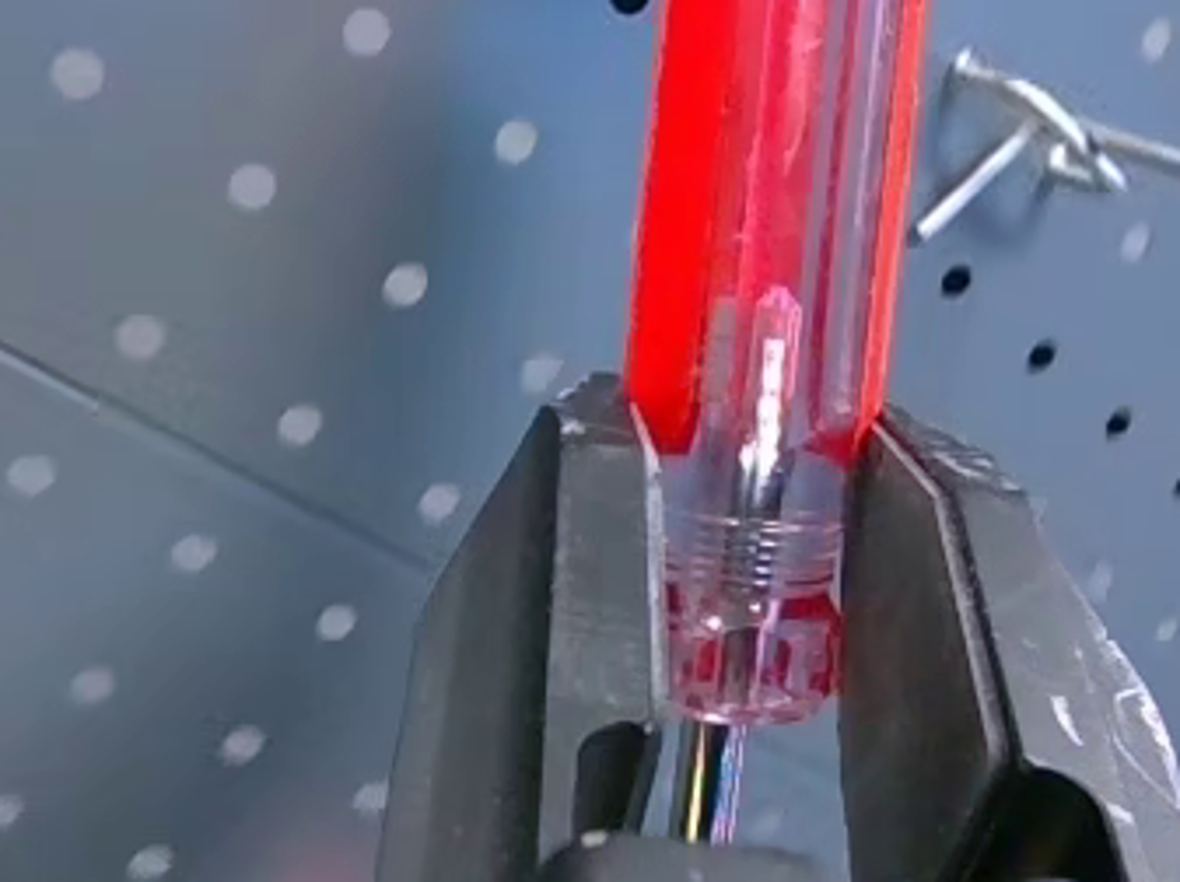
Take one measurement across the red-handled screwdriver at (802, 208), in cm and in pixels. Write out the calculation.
True size ≈ 2.1 cm
Opposite edges: (640, 190), (905, 220)
Apparent size = √((905 - 640)² + (220 - 190)²) = 267 px
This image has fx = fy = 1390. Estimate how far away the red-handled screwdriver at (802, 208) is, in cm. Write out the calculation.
Distance = focal length × true size / apparent size = 1390 × 2.1 / 267 = 10.9 cm
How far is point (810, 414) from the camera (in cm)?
10.7
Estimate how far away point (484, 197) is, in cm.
17.4
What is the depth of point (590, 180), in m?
0.178
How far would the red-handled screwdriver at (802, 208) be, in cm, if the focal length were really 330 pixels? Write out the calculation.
Distance = focal length × true size / apparent size = 330 × 2.1 / 267 = 2.6 cm
